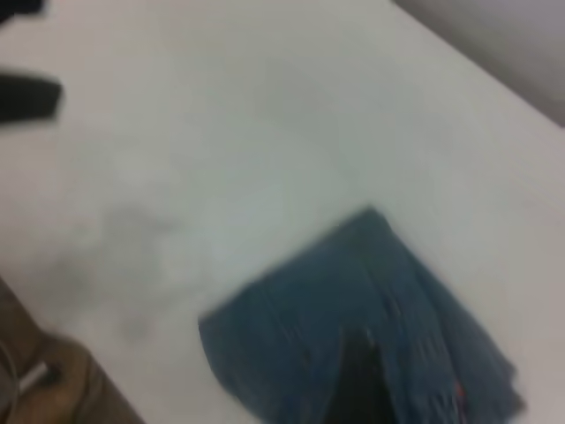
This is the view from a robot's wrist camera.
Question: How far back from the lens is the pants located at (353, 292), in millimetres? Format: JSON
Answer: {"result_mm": 567}

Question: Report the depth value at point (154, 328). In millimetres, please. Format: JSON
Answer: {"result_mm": 577}

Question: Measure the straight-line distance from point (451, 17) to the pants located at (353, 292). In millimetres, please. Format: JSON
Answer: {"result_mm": 397}

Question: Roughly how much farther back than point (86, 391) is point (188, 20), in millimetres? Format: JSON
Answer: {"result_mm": 168}

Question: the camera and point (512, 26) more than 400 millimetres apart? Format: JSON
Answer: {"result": true}

